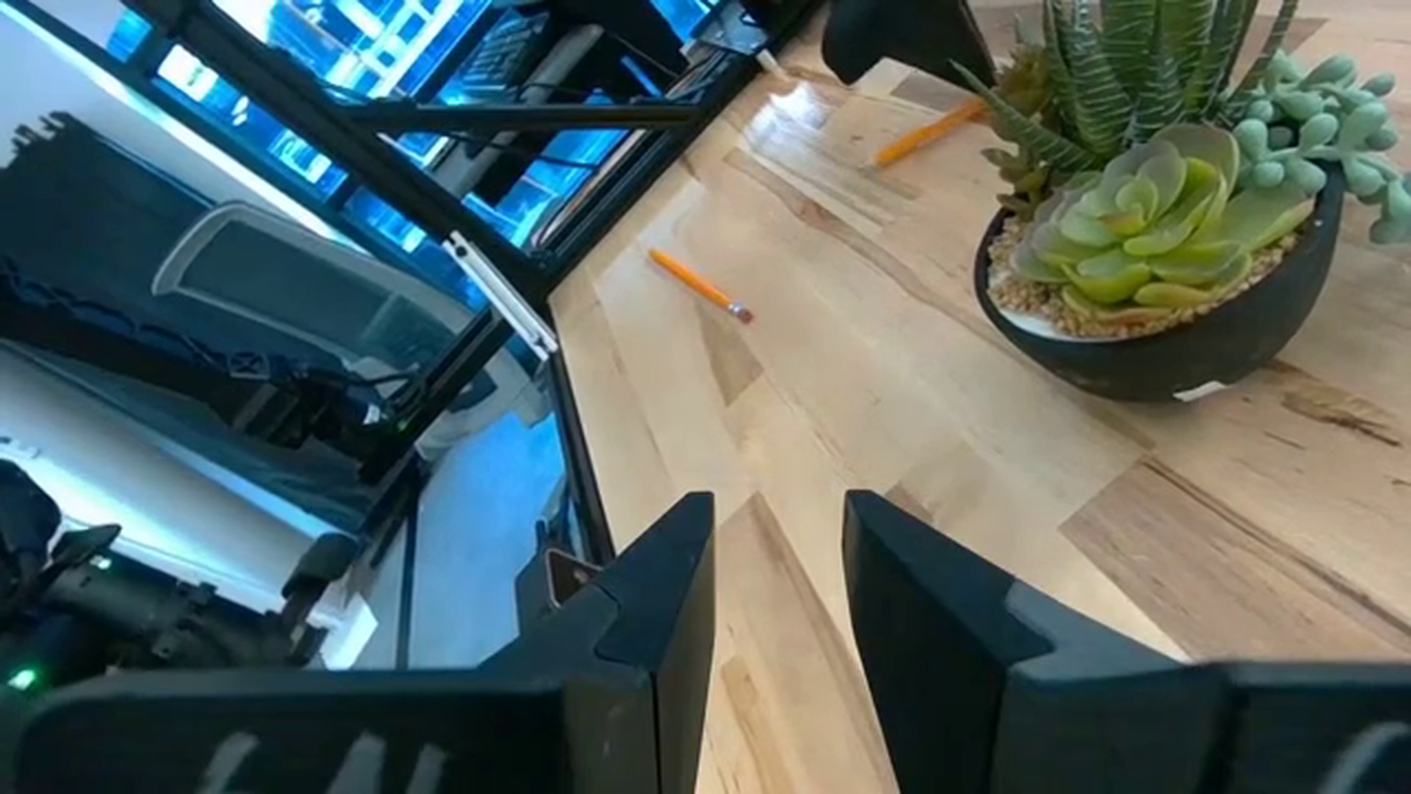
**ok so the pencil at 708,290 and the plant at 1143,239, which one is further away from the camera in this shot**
The pencil, it's more distant.

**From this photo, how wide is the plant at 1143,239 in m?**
Roughly 0.060 m.

